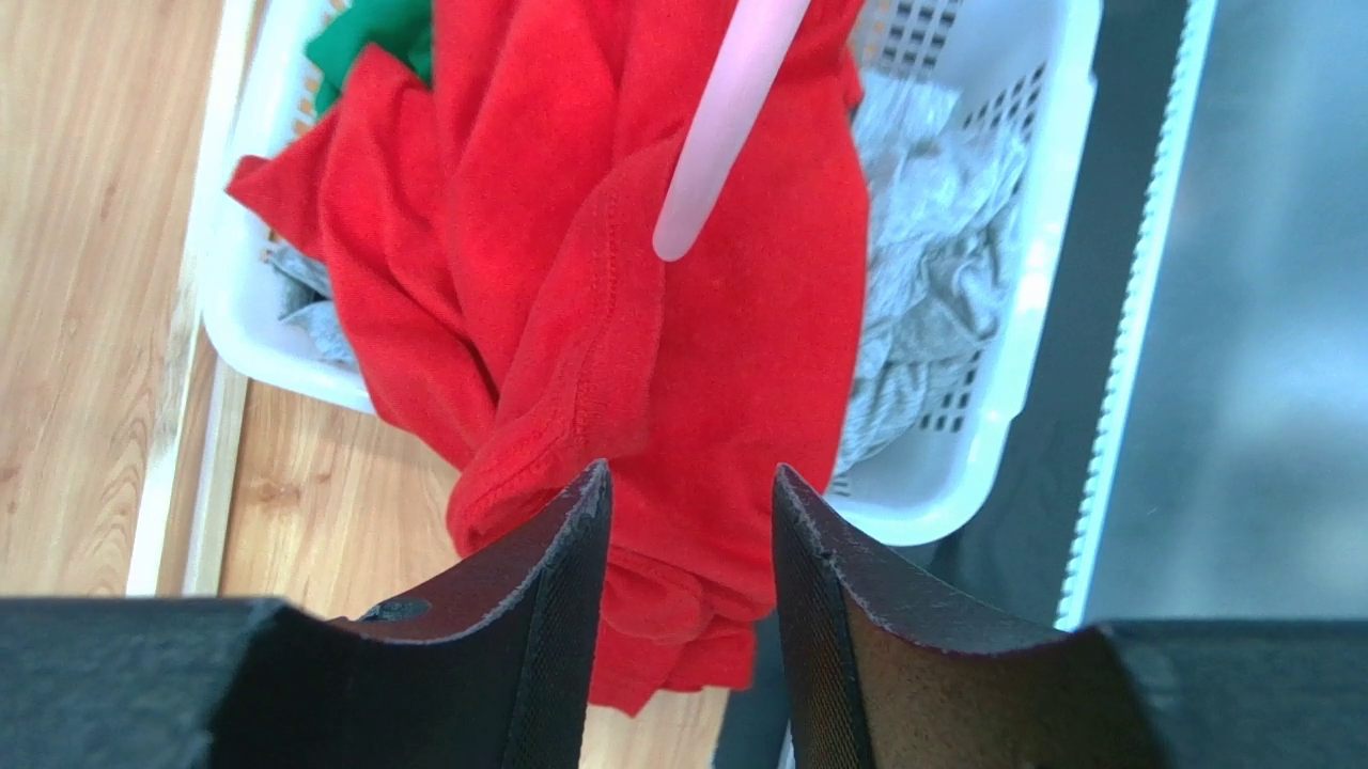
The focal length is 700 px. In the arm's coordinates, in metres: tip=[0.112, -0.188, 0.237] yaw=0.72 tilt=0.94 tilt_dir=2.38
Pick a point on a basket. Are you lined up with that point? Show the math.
Basket: at (1005, 49)
Where the gripper would land if lowered straight down: (722, 463)
Error right in the image ≈ 0.123 m
Error up in the image ≈ 0.190 m
Image right, in the arm's axes = (cos(yaw), sin(yaw)) = (cos(0.72), sin(0.72)) = (0.752, 0.659)
Image up, in the arm's axes = (-sin(yaw), cos(yaw)) = (-0.659, 0.752)
Move = error right × image right + error up × image up = 0.123 × (0.752, 0.659) + 0.190 × (-0.659, 0.752) = (-0.033, 0.224) m
Target = tip + move = (0.112, -0.188) + (-0.033, 0.224) = (0.079, 0.036) m
Length of the move = √((-0.033)² + 0.224²) = 0.226 m
Lined up (within 0.02 m)? 0.226 ≥ 0.02, so no
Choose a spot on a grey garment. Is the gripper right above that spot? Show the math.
Grey garment: at (943, 174)
Where the gripper would land if lowered straight down: (722, 463)
Error right in the image ≈ 0.083 m
Error up in the image ≈ 0.113 m
Image right, in the arm's axes = (cos(yaw), sin(yaw)) = (cos(0.72), sin(0.72)) = (0.752, 0.659)
Image up, in the arm's axes = (-sin(yaw), cos(yaw)) = (-0.659, 0.752)
Move = error right × image right + error up × image up = 0.083 × (0.752, 0.659) + 0.113 × (-0.659, 0.752) = (-0.012, 0.140) m
Target = tip + move = (0.112, -0.188) + (-0.012, 0.140) = (0.100, -0.048) m
Length of the move = √((-0.012)² + 0.140²) = 0.141 m
Lined up (within 0.02 m)? 0.141 ≥ 0.02, so no
